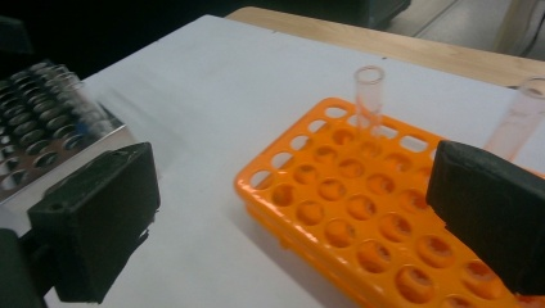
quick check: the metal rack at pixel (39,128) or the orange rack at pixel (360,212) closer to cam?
The orange rack, it seems.

